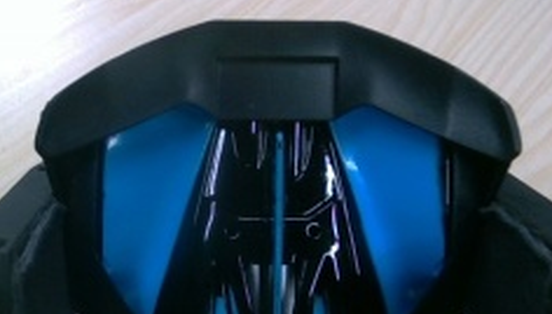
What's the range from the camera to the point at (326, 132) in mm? 72 millimeters.
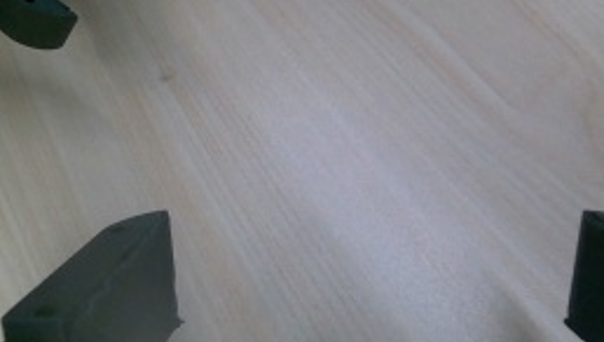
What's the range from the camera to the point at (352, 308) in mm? 126 millimeters.
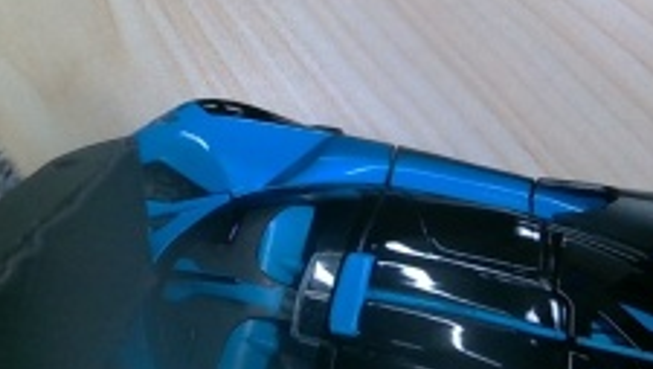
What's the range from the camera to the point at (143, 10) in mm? 160 millimeters.
